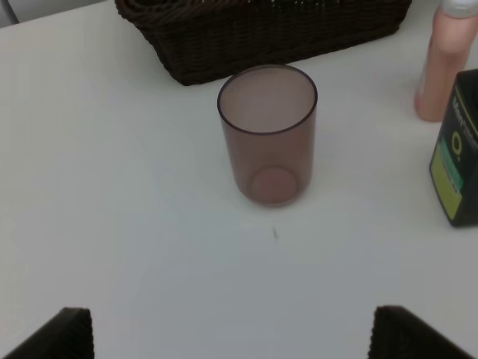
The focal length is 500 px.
Moving from the pink bottle at pixel (455, 26) to the translucent pinkish cup, does the horizontal pixel coordinate increase?
Answer:
no
Would moving the gripper left in the camera's view bring it closer to the pink bottle at pixel (455, 26)?
Answer:
no
With y growing downward, would a filter keeping objects whose y is greater than the y of the translucent pinkish cup keep the pink bottle at pixel (455, 26)?
Answer:
no
If the photo is trimmed a little at a time from the bottom, which of the translucent pinkish cup or the pink bottle at pixel (455, 26) gets cut off first?
Answer:
the translucent pinkish cup
